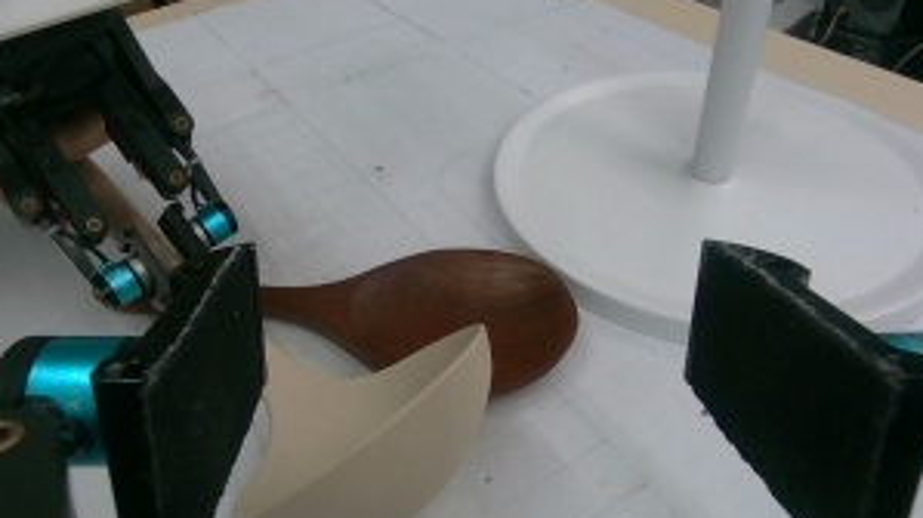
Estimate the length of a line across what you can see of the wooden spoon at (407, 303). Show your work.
Real size ≈ 10.5 cm
Edges: (318, 285), (572, 337)
Size in pixels = sqrt((572 - 318)^2 + (337 - 285)^2) = 259 px
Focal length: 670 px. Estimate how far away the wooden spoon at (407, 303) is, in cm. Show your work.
Distance = focal length * real size / size in pixels = 670 * 10.5 / 259 = 27.2 cm
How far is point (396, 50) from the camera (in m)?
0.480
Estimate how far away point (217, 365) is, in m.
0.089
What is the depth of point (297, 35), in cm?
51.8
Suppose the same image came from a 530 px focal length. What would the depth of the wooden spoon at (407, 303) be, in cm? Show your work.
Distance = focal length * real size / size in pixels = 530 * 10.5 / 259 = 21.5 cm
